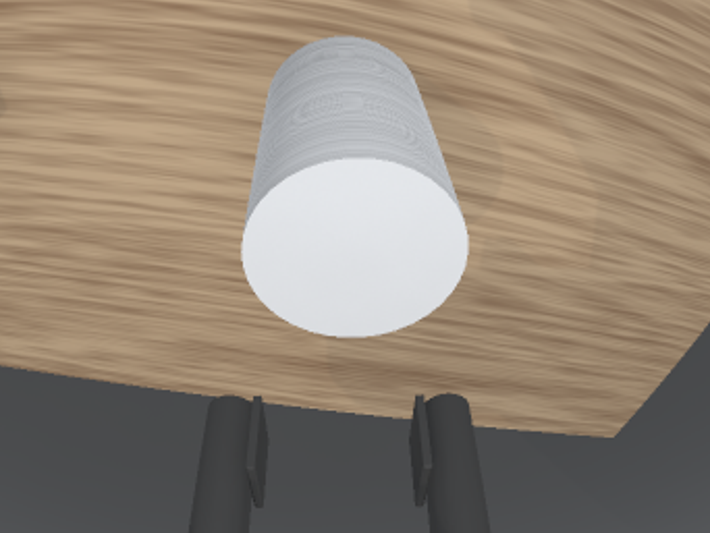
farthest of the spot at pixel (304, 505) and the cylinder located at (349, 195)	The spot at pixel (304, 505)
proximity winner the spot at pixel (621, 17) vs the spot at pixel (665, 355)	The spot at pixel (621, 17)
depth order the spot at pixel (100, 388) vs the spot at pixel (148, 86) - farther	The spot at pixel (100, 388)
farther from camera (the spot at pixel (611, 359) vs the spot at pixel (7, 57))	The spot at pixel (611, 359)
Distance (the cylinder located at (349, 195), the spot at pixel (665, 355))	23.5cm
